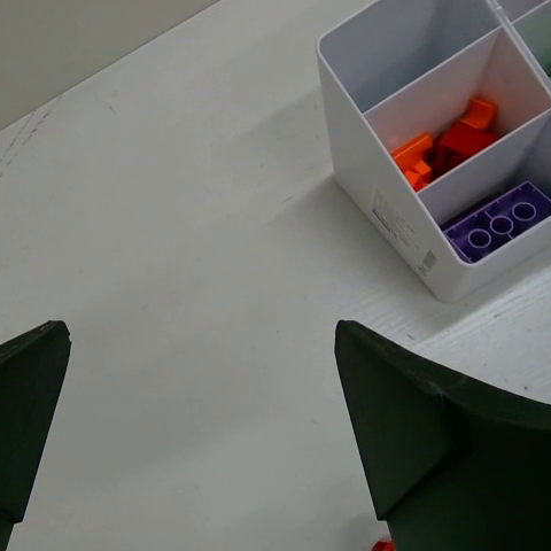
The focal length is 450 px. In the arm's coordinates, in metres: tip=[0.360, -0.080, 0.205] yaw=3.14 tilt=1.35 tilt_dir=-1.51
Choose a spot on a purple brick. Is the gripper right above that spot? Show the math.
Purple brick: at (519, 209)
Going straight down, the gripper lands at: (285, 418)
Offset right in the picture ≈ 0.165 m
Offset up in the picture ≈ 0.113 m
Picture right, in the arm's axes = (cos(yaw), sin(yaw)) = (cos(3.14), sin(3.14)) = (-1.000, 0.002)
Picture up, in the arm's axes = (-sin(yaw), cos(yaw)) = (-0.002, -1.000)
Move = offset right × picture right + offset up × picture up = 0.165 × (-1.000, 0.002) + 0.113 × (-0.002, -1.000) = (-0.165, -0.113) m
Goal = tip + move = (0.360, -0.080) + (-0.165, -0.113) = (0.195, -0.193) m
Length of the move = √((-0.165)² + (-0.113)²) = 0.200 m
Lined up (within 0.02 m)? 0.200 ≥ 0.02, so no
